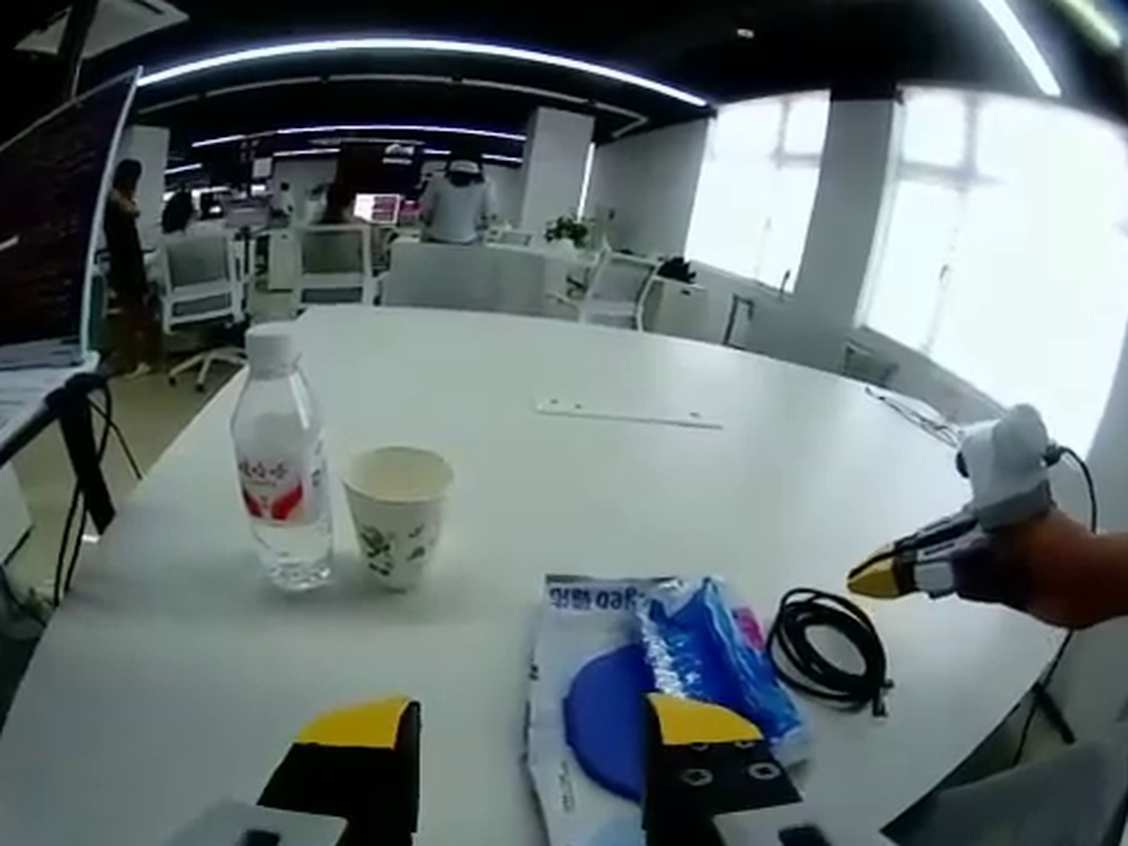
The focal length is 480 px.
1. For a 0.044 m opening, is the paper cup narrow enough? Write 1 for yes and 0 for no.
0
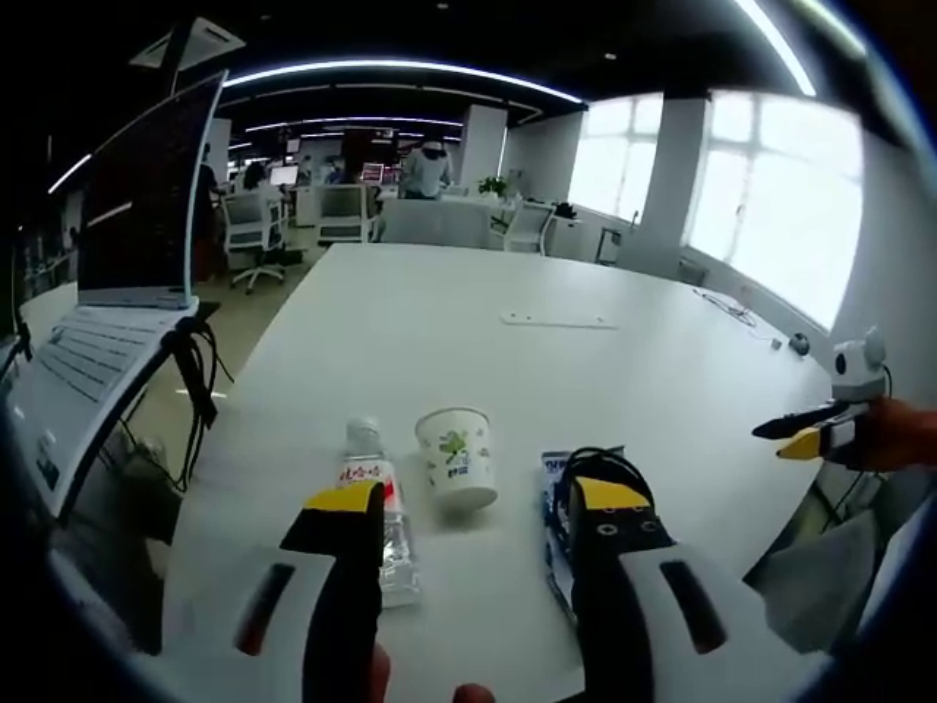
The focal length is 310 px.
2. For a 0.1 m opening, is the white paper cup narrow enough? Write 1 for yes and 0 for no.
1
